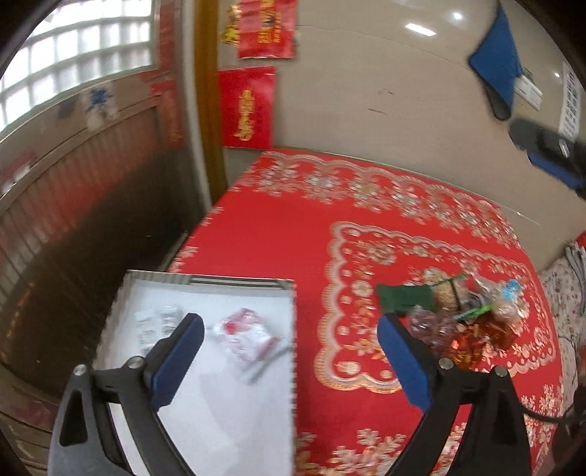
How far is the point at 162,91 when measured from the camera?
36.9cm

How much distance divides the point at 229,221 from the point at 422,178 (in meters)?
0.562

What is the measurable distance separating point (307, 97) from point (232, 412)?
68.8 cm

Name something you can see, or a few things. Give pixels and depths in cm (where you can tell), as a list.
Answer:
- hanging blue cloth (500, 62)
- white box (205, 283): 26.2 cm
- dark green packet (403, 296): 27.8 cm
- beige wall (384, 91): 45.6 cm
- wooden partition (91, 205)
- red-and-white snack packet (245, 333): 22.5 cm

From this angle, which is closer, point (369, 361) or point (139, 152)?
point (369, 361)

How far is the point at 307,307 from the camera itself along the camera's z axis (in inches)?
10.88

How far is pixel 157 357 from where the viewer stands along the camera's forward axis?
6.9 centimetres

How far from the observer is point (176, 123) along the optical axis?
1.558ft

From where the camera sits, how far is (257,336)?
0.224 metres

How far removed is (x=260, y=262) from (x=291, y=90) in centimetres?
50.1

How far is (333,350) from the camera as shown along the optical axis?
238 mm

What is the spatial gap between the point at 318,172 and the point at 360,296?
1.138 feet

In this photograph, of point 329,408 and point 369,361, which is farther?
point 369,361

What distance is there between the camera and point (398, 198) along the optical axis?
47.1cm

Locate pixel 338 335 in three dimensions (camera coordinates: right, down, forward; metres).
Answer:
(0.059, 0.100, 0.251)

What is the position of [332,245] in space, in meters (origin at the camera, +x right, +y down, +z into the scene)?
(0.068, -0.010, 0.353)

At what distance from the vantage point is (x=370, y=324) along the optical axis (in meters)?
0.261
